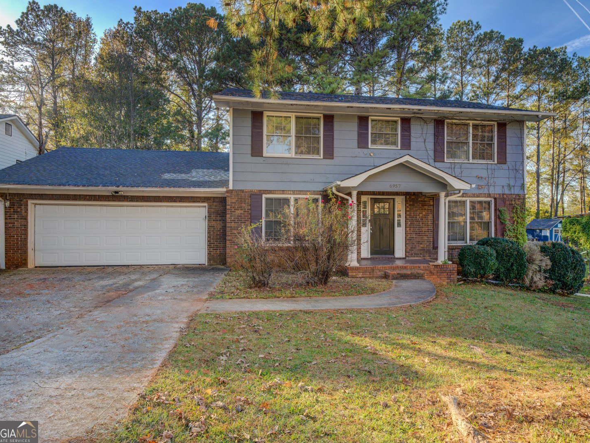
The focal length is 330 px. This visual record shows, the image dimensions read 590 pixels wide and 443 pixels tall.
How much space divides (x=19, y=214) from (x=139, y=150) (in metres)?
5.19

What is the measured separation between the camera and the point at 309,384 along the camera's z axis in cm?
329

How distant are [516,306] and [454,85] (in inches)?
823

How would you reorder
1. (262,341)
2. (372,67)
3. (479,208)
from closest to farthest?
(262,341) < (479,208) < (372,67)

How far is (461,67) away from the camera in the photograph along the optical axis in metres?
23.5

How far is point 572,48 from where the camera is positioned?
72.2ft

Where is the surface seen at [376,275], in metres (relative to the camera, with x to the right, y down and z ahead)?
(2.27, 1.50, 9.25)

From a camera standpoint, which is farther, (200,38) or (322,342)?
(200,38)

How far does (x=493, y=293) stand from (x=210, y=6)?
68.7 feet

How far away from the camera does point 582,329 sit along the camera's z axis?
5.68 metres

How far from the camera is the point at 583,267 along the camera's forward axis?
8.72 meters

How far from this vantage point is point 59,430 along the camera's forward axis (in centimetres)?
248

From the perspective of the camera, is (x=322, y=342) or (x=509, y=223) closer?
(x=322, y=342)

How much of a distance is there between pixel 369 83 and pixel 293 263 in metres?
15.1

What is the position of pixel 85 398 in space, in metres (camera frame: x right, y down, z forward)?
(-1.81, 1.53, 2.94)

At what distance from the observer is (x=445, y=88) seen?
2081 cm

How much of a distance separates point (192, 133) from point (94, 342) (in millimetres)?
20050

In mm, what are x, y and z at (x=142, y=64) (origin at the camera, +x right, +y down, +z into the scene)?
(-9386, -9681, 20896)

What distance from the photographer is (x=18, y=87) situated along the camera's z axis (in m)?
20.9

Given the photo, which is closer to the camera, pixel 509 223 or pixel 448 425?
pixel 448 425

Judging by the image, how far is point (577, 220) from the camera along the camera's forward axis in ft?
66.0

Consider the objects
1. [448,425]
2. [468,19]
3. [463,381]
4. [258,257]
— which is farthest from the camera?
[468,19]

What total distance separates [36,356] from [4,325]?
6.41 feet
